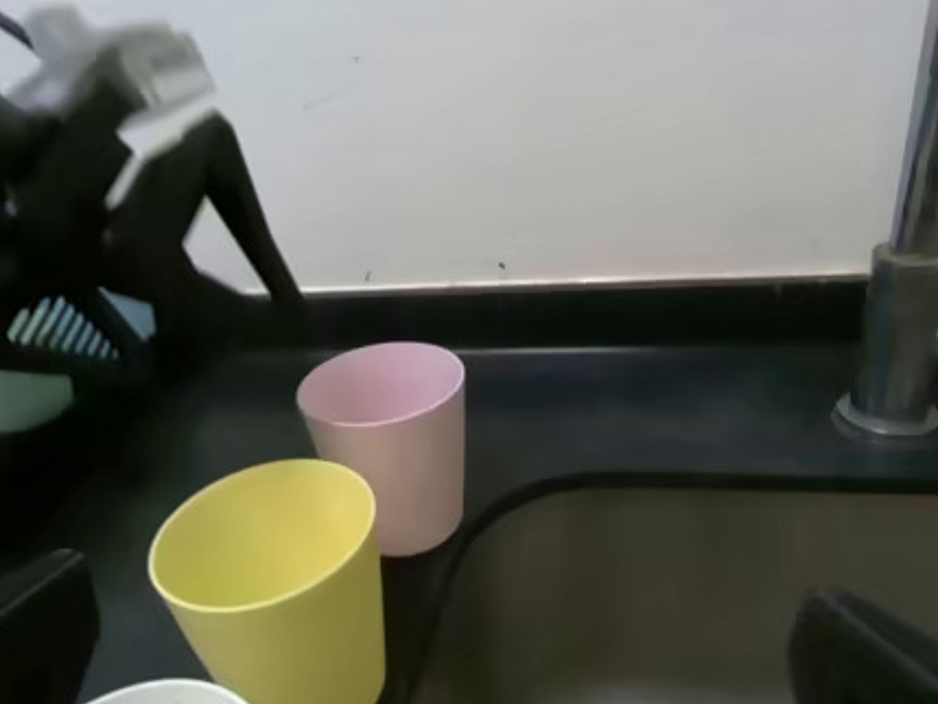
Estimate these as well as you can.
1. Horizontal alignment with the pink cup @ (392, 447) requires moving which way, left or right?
left
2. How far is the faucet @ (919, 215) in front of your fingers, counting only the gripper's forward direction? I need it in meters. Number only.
0.26
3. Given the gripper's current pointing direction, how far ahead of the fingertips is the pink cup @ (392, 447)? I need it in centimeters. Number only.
18
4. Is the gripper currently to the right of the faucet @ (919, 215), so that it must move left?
No.
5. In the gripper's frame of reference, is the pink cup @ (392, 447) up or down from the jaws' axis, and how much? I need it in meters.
0.10 down
